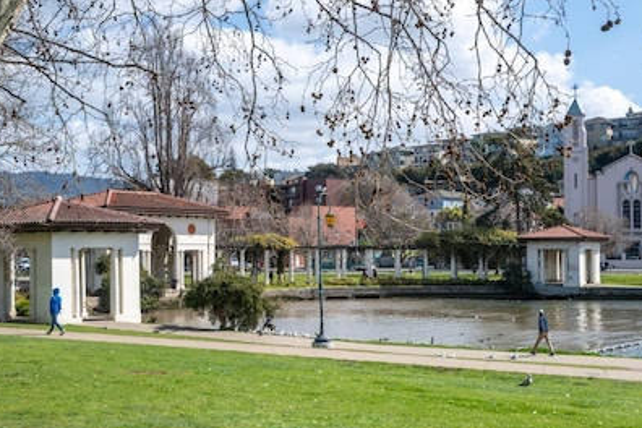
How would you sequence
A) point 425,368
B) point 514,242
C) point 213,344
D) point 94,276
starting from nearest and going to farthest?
point 425,368 → point 213,344 → point 94,276 → point 514,242

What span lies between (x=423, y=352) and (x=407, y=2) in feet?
54.7

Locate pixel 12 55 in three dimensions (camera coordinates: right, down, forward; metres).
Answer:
(-3.66, -1.87, 10.76)

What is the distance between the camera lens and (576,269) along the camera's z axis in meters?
57.3

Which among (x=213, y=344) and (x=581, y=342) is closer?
(x=213, y=344)

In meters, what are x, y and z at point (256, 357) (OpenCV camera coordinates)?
(-1.39, 3.11, 19.47)

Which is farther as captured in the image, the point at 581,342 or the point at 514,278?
the point at 514,278

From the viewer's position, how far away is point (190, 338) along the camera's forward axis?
2500 cm

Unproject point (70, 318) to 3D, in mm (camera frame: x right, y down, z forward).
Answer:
(-8409, 3515, 30311)

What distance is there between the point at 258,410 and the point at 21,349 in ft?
32.1

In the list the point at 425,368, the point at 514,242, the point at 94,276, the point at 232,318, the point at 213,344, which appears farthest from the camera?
the point at 514,242

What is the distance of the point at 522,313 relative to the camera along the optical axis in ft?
145

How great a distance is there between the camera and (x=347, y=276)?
66.3 m

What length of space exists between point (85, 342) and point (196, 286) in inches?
335

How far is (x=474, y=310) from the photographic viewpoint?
153ft

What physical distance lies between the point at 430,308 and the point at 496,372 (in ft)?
97.7

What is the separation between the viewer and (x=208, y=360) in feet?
58.9

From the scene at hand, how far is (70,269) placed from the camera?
30.2 m

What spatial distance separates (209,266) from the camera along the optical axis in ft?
151

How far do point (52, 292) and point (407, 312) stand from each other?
21.7m

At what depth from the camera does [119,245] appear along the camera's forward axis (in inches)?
1244

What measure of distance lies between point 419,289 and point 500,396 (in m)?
45.6

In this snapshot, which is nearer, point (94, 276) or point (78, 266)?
point (78, 266)
